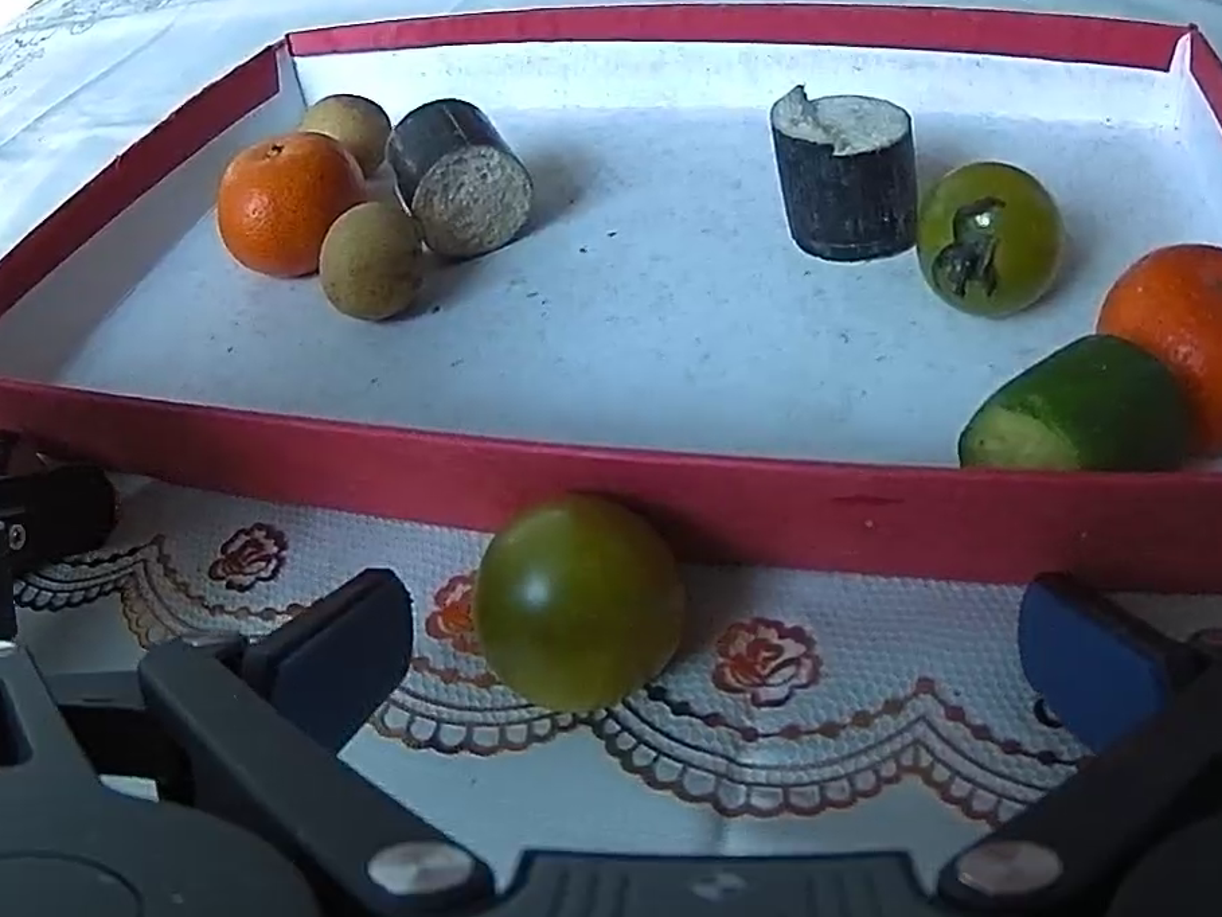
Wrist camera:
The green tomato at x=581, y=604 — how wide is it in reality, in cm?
about 3.3 centimeters

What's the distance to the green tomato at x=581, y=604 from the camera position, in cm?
about 13.9 centimeters

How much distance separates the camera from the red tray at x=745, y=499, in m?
about 0.153 meters

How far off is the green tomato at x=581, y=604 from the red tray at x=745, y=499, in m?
about 0.031 meters

